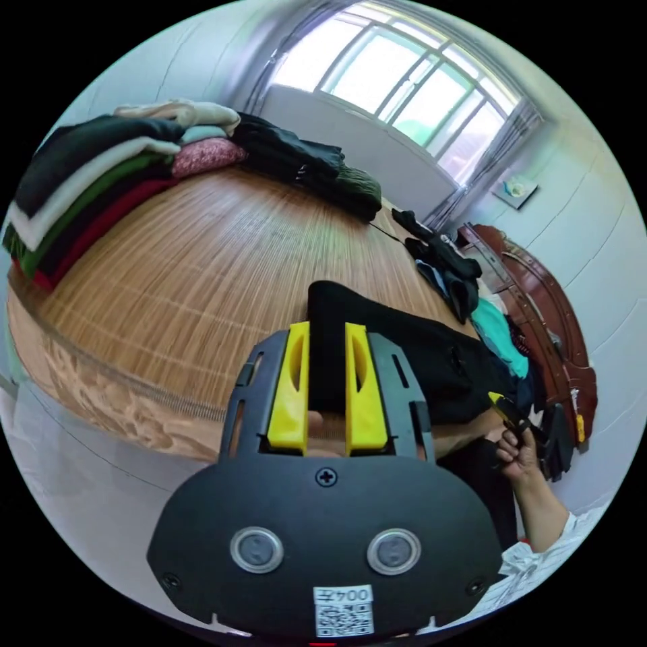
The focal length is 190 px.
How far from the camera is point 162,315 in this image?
0.179m

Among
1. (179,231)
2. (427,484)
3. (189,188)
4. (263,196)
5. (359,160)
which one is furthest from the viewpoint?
(359,160)

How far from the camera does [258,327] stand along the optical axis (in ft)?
0.774

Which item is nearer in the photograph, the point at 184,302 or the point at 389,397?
the point at 389,397

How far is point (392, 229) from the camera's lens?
2.671 feet

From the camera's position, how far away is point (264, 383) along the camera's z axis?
0.262 feet

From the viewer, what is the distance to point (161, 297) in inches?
7.39

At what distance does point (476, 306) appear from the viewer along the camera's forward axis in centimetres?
75.4

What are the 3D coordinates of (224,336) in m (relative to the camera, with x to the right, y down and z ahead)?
(-0.120, 0.009, 0.208)

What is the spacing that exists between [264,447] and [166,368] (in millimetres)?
173

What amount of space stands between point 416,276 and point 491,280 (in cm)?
133.8

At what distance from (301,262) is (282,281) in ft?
0.243

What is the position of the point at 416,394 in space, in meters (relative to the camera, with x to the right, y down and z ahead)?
(0.041, 0.029, 0.075)

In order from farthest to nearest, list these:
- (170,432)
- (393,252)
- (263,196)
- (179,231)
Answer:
(393,252) > (263,196) > (179,231) > (170,432)

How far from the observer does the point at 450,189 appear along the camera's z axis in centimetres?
166.2

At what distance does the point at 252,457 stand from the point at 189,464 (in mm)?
247

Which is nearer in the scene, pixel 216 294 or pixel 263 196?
pixel 216 294

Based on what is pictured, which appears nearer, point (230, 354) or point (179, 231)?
point (230, 354)

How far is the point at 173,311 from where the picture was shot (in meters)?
0.189

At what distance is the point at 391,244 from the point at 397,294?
31.6 cm

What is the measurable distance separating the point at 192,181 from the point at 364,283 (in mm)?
551

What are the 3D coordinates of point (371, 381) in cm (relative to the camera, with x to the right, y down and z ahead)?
(2.1, 2.4, 8.2)

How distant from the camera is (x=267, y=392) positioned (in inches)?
2.99
